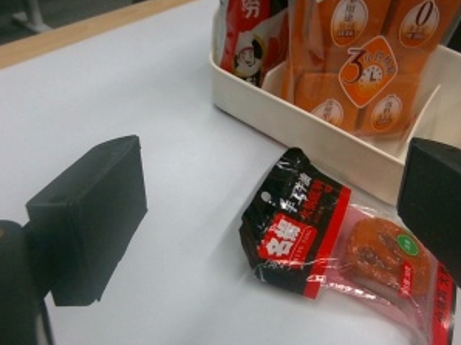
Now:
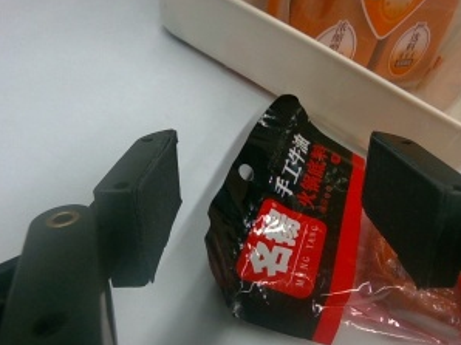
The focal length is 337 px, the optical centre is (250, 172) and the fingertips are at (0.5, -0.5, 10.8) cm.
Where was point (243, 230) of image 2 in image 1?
[262, 230]
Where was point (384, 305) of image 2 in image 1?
[349, 275]
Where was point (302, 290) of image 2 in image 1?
[296, 264]
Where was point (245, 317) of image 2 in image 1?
[263, 279]
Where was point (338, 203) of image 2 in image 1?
[326, 217]
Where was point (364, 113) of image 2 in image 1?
[348, 159]
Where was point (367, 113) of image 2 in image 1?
[350, 159]
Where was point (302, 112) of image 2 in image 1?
[306, 158]
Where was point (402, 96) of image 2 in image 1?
[370, 149]
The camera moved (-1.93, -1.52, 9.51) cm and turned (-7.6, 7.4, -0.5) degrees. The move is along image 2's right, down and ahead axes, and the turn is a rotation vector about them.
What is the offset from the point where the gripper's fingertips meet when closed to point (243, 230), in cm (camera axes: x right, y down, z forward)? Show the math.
Same point in image 1: (262, 230)
Lens distortion: small
Corrected for the turn = (262, 230) rotated by (7.6, -7.4, 0.5) degrees = (218, 185)
Shift in y = 185 − 230 = -45 px
Pixels from centre = 185 − 172 = 13 px
Depth = (focal length × move down − pixels from centre × move ahead) ÷ shift = (337 × (-1.52) − 13 × 9.51) ÷ (-45) = (-512.24 − 123.63) ÷ (-45) = -635.87 ÷ (-45) = 14.1 cm
Right of the camera = (x − centre x) × depth ÷ focal length = (243 − 250) × 14.1 ÷ 337 = -0.3 cm
Down from the camera = (y − centre y) × depth ÷ focal length = (230 − 172) × 14.1 ÷ 337 = 2.4 cm
From the fingertips = (right, down, depth) − fingertips = (-0.3, 2.4, 14.1) − (0.5, -0.5, 10.8) = (-0.8, 2.9, 3.3) cm
Between the fingers? no
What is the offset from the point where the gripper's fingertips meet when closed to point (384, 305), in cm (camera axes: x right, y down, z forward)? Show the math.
Same point in image 1: (349, 275)
Lens distortion: small
Corrected for the turn = (349, 275) rotated by (7.6, -7.4, 0.5) degrees = (300, 226)
Shift in x = 300 − 384 = -84 px
Pixels from centre = 300 − 250 = 50 px
Depth = (focal length × move right − pixels from centre × move ahead) ÷ shift = (337 × (-1.93) − 50 × 9.51) ÷ (-84) = (-650.41 − 475.5) ÷ (-84) = -1125.91 ÷ (-84) = 13.4 cm
Right of the camera = (x − centre x) × depth ÷ focal length = (384 − 250) × 13.4 ÷ 337 = 5.3 cm
Down from the camera = (y − centre y) × depth ÷ focal length = (305 − 172) × 13.4 ÷ 337 = 5.3 cm
From the fingertips = (right, down, depth) − fingertips = (5.3, 5.3, 13.4) − (0.5, -0.5, 10.8) = (4.8, 5.8, 2.6) cm
Between the fingers? no
